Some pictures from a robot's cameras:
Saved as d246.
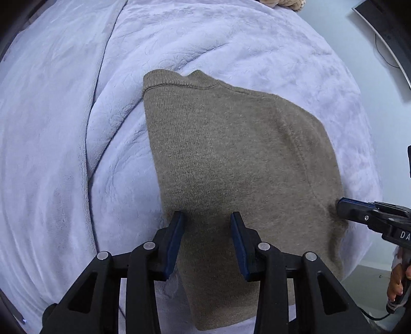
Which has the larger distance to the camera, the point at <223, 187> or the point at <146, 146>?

the point at <146, 146>

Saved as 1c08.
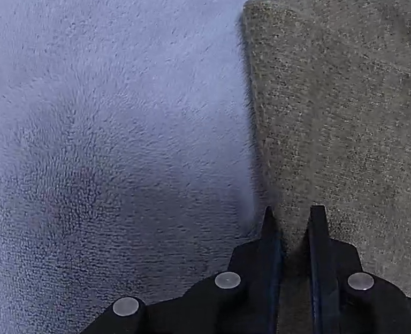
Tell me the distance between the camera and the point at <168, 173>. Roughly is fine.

107 millimeters

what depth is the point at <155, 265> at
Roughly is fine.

105 millimeters

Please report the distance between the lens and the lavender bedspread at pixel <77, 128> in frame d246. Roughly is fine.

135 millimeters

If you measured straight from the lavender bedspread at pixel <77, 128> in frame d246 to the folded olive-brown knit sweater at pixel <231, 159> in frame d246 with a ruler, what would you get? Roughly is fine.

179 millimeters

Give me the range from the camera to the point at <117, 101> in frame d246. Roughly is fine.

150 millimeters

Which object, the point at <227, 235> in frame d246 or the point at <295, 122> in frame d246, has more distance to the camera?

the point at <295, 122> in frame d246

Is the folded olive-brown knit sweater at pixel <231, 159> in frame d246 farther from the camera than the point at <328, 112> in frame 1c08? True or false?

true

